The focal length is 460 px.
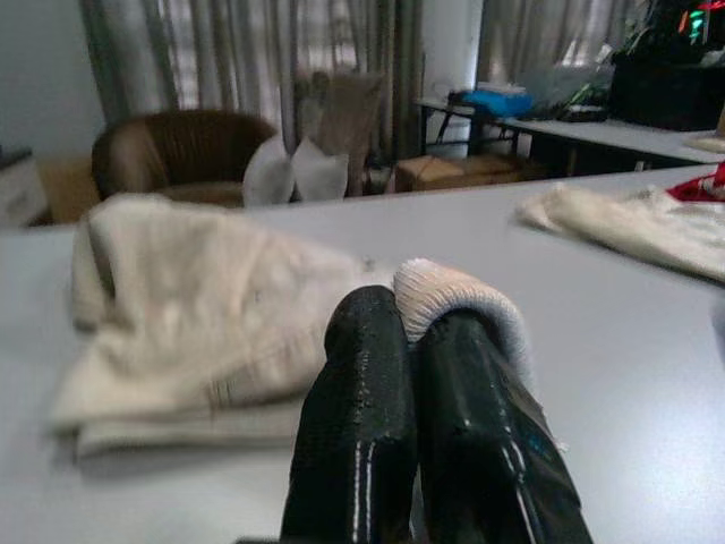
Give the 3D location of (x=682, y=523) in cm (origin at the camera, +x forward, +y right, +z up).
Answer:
(25.2, 16.9, -13.6)

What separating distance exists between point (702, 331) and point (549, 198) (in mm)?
295

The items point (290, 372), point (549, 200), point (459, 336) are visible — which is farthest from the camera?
point (549, 200)

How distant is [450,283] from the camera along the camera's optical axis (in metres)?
0.084

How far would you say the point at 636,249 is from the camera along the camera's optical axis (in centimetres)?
54.6

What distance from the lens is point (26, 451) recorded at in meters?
0.300

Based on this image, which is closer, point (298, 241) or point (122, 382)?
point (122, 382)

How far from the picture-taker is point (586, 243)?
60.3 cm

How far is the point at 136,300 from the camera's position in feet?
1.278

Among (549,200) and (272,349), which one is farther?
(549,200)

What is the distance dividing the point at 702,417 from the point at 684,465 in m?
0.055

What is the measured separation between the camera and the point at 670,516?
0.256 metres

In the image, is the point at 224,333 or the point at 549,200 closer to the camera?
the point at 224,333

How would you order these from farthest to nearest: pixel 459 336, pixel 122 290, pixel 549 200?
1. pixel 549 200
2. pixel 122 290
3. pixel 459 336

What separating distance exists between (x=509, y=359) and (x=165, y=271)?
0.382 meters

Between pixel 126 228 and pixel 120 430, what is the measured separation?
0.726ft

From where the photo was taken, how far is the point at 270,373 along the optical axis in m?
0.294

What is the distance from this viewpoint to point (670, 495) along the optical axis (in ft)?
0.875

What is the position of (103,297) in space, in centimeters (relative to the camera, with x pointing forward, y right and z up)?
(40.8, -23.7, -2.2)

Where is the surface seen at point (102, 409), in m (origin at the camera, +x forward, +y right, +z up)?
(0.298, -0.174, -0.089)

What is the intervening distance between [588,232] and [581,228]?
1.1cm

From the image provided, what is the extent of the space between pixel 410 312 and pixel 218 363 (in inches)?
9.93

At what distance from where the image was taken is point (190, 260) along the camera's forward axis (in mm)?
409
